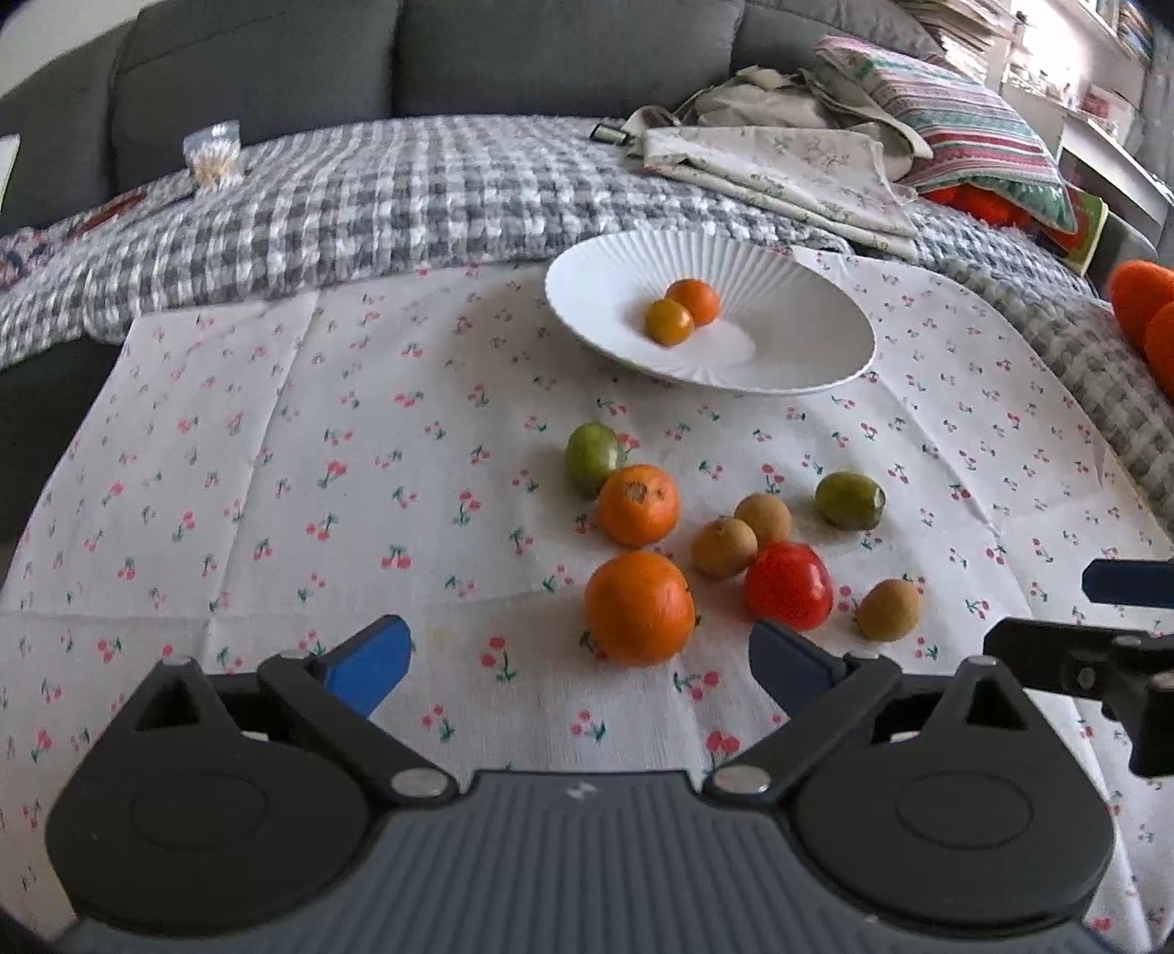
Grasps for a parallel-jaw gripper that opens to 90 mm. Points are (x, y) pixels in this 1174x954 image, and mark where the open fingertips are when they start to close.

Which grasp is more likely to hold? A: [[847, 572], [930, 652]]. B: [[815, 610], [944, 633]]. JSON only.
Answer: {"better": "A", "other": "blocked"}

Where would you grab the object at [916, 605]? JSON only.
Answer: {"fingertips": [[874, 565], [894, 680]]}

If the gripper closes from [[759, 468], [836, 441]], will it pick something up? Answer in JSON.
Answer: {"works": false, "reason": "misses"}

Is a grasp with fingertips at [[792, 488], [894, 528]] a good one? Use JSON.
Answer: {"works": true}

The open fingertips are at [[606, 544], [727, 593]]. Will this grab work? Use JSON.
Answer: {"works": false, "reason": "slips"}

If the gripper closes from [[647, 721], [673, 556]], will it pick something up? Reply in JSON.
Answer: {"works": true}

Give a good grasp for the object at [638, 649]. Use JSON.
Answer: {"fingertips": [[554, 608], [712, 647]]}

